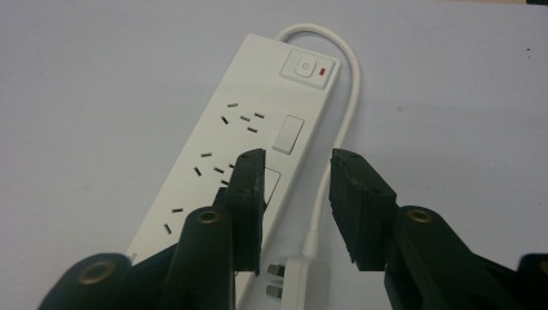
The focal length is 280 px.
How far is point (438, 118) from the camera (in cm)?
22.6
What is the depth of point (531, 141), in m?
0.21
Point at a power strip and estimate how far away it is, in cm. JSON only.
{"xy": [263, 111], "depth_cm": 21.4}
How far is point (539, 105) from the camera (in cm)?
22.2
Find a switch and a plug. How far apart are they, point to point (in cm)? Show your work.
Switch: at (288, 133), depth ≈ 20.5 cm
Plug: at (303, 292), depth ≈ 16.0 cm
Difference across the image ≈ 9.5 cm
Depth difference = 20.5 - 16.0 = 4.5 cm
Total distance = √(difference across the image² + depth difference²) = √(9.5² + 4.5²) = 10.5 cm
